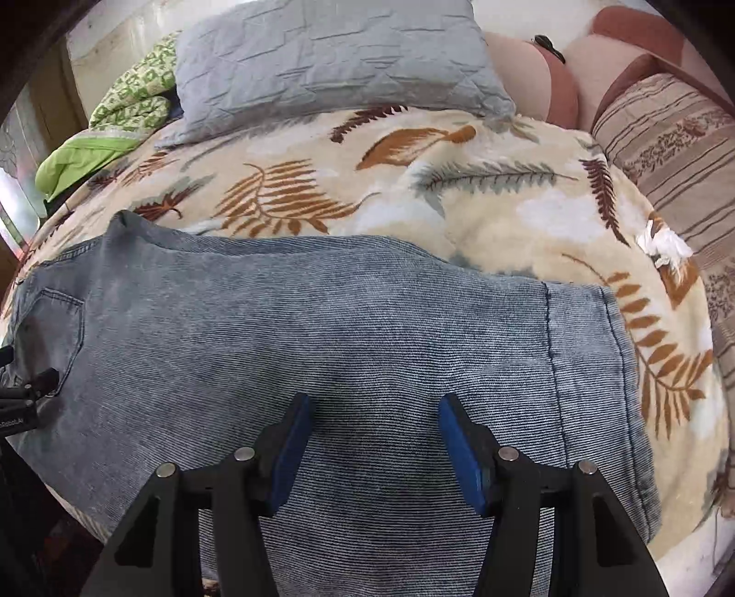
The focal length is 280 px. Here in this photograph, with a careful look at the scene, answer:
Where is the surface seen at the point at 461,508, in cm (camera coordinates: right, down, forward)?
(3.5, 7.3, 9.0)

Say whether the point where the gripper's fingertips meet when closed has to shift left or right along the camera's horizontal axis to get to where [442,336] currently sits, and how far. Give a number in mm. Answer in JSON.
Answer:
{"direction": "right", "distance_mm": 32}

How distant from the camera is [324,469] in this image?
0.102 meters

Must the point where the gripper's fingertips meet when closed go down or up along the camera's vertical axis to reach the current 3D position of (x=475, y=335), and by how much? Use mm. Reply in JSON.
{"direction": "up", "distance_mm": 31}

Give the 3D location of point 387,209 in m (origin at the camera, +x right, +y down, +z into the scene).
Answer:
(0.009, -0.070, 0.162)

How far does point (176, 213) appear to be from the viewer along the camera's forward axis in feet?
0.753

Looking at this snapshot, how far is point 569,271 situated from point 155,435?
28.6 centimetres

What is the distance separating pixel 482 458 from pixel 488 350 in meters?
0.068

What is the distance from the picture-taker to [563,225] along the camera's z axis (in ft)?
0.666

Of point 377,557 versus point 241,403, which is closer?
point 377,557

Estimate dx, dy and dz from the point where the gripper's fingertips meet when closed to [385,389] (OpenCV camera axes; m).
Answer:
(0.005, -0.008, -0.009)

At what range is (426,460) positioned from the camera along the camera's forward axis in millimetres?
103

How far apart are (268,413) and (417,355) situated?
7.3cm

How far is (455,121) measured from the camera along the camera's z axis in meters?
0.339

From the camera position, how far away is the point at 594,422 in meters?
0.106

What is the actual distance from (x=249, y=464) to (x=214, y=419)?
6.1cm

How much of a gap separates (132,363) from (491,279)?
0.720 ft

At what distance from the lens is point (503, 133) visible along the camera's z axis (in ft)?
1.040

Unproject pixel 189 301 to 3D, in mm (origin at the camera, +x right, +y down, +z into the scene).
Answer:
(-116, -14, 152)

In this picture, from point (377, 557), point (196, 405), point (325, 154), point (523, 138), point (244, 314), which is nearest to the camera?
point (377, 557)

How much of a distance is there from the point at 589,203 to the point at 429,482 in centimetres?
32.7

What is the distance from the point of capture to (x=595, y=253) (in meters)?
0.184

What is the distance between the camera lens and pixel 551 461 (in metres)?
0.100

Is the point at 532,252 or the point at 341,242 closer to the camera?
the point at 341,242

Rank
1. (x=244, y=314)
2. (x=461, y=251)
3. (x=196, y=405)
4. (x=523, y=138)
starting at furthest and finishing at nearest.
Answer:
(x=523, y=138), (x=461, y=251), (x=244, y=314), (x=196, y=405)

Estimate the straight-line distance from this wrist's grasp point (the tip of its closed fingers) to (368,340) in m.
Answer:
0.029

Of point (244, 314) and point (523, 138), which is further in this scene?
point (523, 138)
